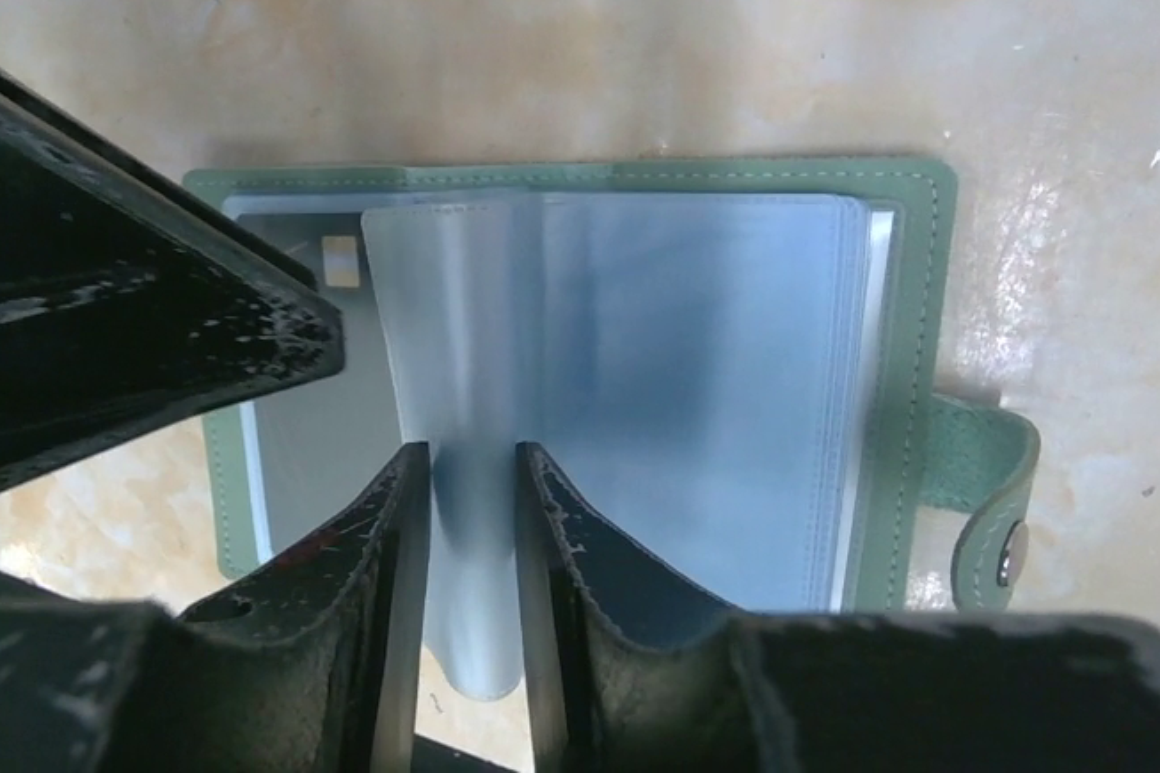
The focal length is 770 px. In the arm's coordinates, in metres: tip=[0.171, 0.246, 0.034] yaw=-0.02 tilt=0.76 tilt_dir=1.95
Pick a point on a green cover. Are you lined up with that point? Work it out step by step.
Green cover: pixel (976, 470)
Spot straight below the gripper: (472, 457)
Gap right in the picture ≈ 0.090 m
Gap up in the picture ≈ 0.002 m
Picture right, in the arm's axes = (cos(yaw), sin(yaw)) = (cos(-0.02), sin(-0.02)) = (1.000, -0.020)
Picture up, in the arm's axes = (-sin(yaw), cos(yaw)) = (0.020, 1.000)
Move = gap right × picture right + gap up × picture up = 0.090 × (1.000, -0.020) + 0.002 × (0.020, 1.000) = (0.090, 0.000) m
New position = tip + move = (0.171, 0.246) + (0.090, 0.000) = (0.261, 0.246) m
Distance to move = √(0.090² + 0.000²) = 0.090 m
Lined up (within 0.02 m)? 0.090 ≥ 0.02, so no
